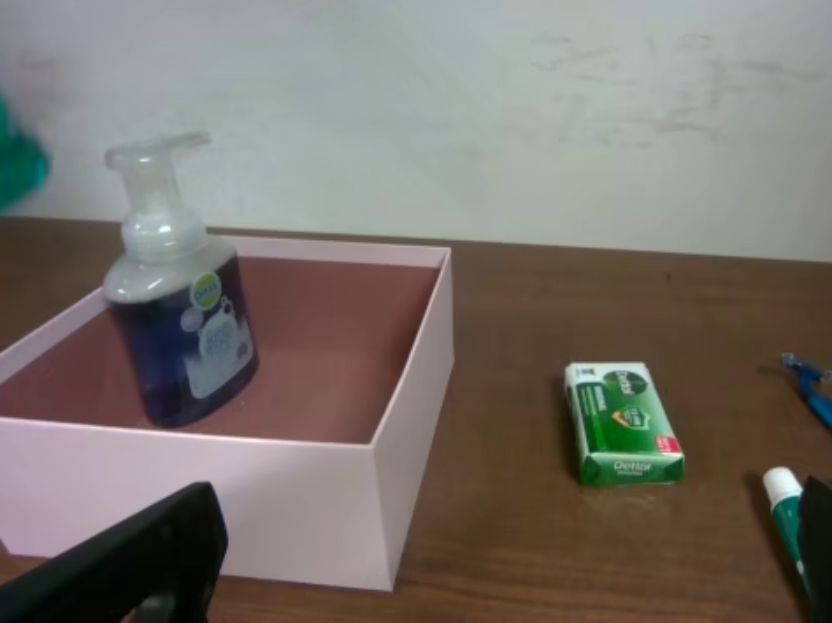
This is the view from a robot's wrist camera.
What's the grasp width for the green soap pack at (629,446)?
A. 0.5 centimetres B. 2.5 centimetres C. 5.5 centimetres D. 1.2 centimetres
C. 5.5 centimetres
